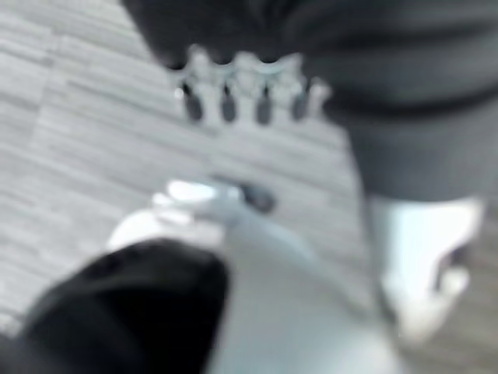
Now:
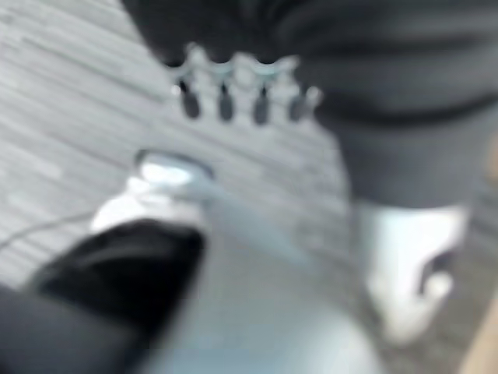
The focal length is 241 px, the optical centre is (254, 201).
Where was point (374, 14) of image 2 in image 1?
on the gripper
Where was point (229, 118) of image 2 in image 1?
on the gripper
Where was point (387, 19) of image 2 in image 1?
on the gripper
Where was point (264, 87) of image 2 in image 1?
on the gripper
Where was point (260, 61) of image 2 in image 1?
on the gripper
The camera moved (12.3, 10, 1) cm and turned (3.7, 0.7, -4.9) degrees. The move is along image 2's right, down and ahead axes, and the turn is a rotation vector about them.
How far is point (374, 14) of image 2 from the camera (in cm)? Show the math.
In image 1: it moves with the camera, so can't triangulate
Estimated depth ≈ 7.5 cm
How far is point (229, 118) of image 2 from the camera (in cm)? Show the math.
In image 1: it moves with the camera, so can't triangulate
Estimated depth ≈ 14.8 cm
